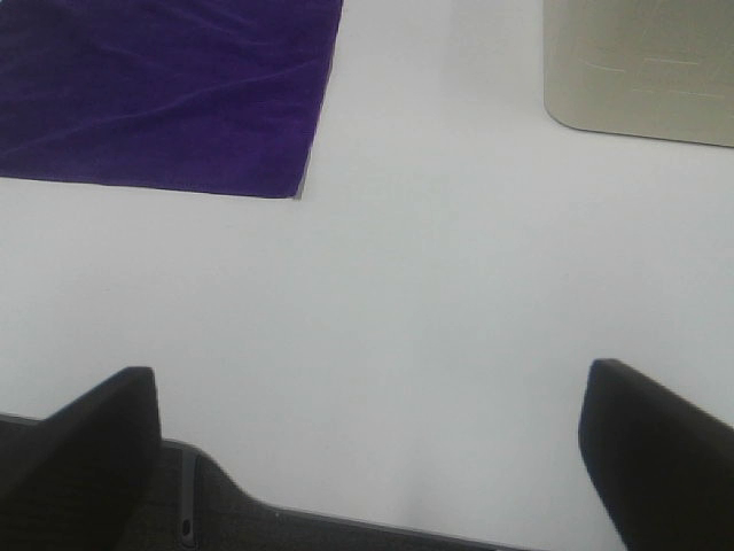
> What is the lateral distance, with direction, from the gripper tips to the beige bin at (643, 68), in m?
0.204 m to the right
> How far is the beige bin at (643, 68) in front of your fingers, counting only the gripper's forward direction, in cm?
32.8 cm
